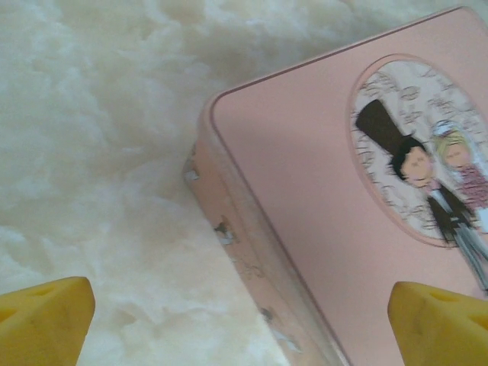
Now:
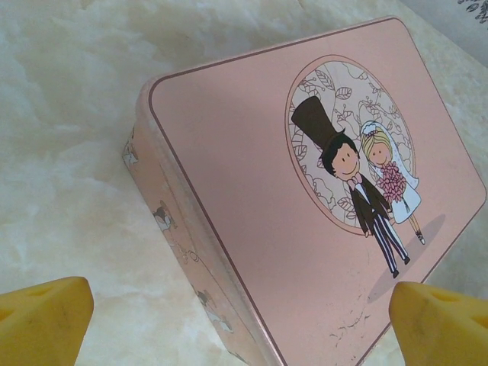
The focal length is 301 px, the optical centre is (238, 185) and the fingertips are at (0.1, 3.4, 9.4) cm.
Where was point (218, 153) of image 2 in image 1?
[280, 165]
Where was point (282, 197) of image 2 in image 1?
[350, 208]
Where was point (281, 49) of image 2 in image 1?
[338, 54]
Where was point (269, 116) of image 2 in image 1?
[330, 124]
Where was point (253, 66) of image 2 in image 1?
[310, 74]
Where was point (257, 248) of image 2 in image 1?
[327, 262]
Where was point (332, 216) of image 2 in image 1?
[407, 227]
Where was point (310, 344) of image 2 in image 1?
out of view
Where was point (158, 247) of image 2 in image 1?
[220, 262]
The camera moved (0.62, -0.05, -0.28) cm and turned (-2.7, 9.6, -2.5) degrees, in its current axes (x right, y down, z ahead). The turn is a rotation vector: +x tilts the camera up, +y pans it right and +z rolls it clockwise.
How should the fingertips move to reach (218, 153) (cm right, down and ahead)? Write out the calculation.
Same point in image 1: (280, 165)
Lens distortion: small
Without the rotation = (280, 165) rotated by (2.7, -9.6, 2.5) degrees = (231, 152)
Parallax in x = 231 − 218 = 13 px
Pixels from centre = 231 − 238 = -7 px
Depth = (focal length × move right − pixels from centre × move ahead) ÷ parallax = (301 × 0.62 − (-7) × (-0.28)) ÷ 13 = (186.62 − 1.96) ÷ 13 = 184.66 ÷ 13 = 14.2 cm
Right of the camera = (x − centre x) × depth ÷ focal length = (218 − 238) × 14.2 ÷ 301 = -0.9 cm
Down from the camera = (y − centre y) × depth ÷ focal length = (153 − 185) × 14.2 ÷ 301 = -1.5 cm
From the fingertips = (right, down, depth) − fingertips = (-0.9, -1.5, 14.2) − (0.1, 3.4, 9.4) = (-1.0, -4.9, 4.8) cm
Between the fingers? no
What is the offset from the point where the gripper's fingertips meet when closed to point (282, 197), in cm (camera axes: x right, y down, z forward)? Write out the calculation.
Same point in image 1: (350, 208)
Lens distortion: small
Without the rotation = (350, 208) rotated by (2.7, -9.6, 2.5) degrees = (295, 197)
Parallax in x = 295 − 282 = 13 px
Pixels from centre = 295 − 238 = 57 px
Depth = (focal length × move right − pixels from centre × move ahead) ÷ parallax = (301 × 0.62 − 57 × (-0.28)) ÷ 13 = (186.62 − (-15.96)) ÷ 13 = 202.58 ÷ 13 = 15.6 cm
Right of the camera = (x − centre x) × depth ÷ focal length = (282 − 238) × 15.6 ÷ 301 = 2.3 cm
Down from the camera = (y − centre y) × depth ÷ focal length = (197 − 185) × 15.6 ÷ 301 = 0.6 cm
From the fingertips = (right, down, depth) − fingertips = (2.3, 0.6, 15.6) − (0.1, 3.4, 9.4) = (2.2, -2.8, 6.2) cm
Between the fingers? no
